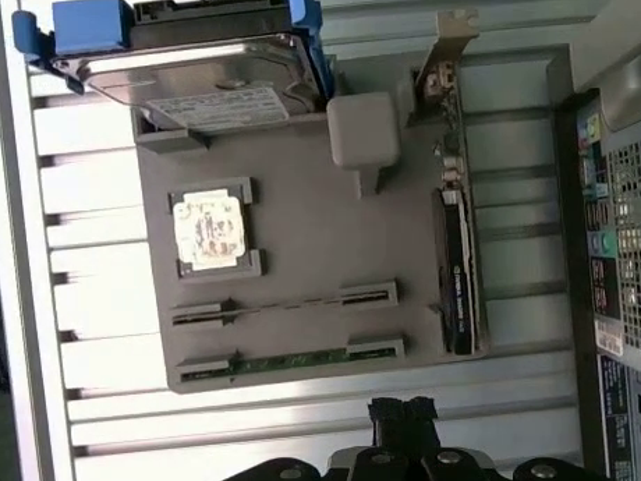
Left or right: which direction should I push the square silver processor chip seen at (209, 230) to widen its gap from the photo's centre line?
Left.

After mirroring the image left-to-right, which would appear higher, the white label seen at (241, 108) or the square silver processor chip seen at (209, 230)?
The white label.

